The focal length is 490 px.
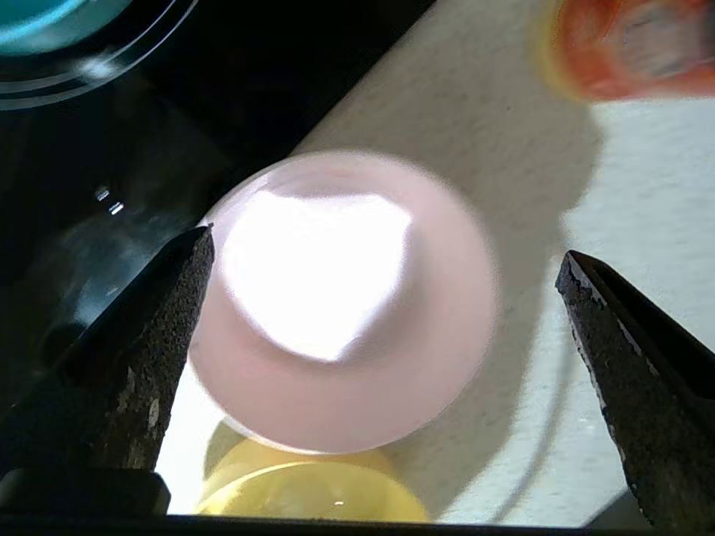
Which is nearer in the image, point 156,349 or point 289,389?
point 156,349

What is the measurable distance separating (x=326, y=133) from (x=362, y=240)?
1.92 inches

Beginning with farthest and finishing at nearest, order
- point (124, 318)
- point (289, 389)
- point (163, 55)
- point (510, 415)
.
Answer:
point (510, 415) > point (289, 389) > point (163, 55) > point (124, 318)

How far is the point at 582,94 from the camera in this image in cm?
21.0

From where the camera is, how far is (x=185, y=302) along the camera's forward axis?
0.347 ft

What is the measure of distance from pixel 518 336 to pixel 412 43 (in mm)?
150

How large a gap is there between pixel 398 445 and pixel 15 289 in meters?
0.195

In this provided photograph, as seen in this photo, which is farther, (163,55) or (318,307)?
(318,307)

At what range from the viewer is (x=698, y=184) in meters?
0.247

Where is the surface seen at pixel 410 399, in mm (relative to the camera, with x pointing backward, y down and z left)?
(-212, 58, -23)

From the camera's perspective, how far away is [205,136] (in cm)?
19.1

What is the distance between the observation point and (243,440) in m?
0.238

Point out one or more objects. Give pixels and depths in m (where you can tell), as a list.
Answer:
- yellow bowl (313, 494)
- pink bowl (386, 386): 0.221 m

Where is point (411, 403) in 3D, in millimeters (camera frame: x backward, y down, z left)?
(-211, 59, -23)

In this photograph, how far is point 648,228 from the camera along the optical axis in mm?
249

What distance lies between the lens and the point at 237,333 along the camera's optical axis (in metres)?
0.216

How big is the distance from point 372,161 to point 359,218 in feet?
0.082

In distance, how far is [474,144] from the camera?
0.215 meters
